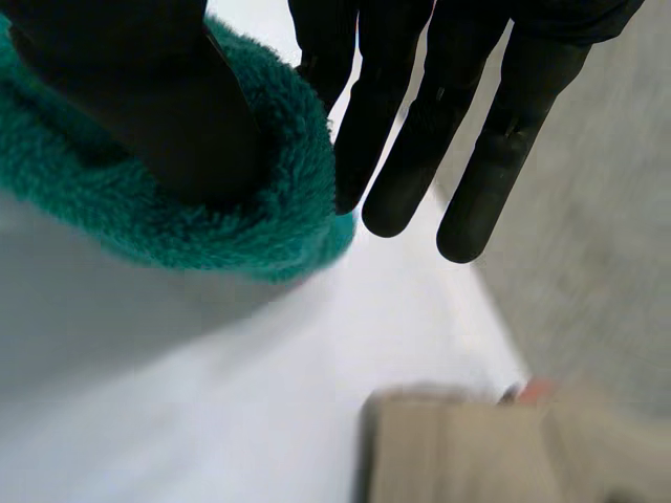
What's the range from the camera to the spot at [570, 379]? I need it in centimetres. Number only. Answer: 61.3
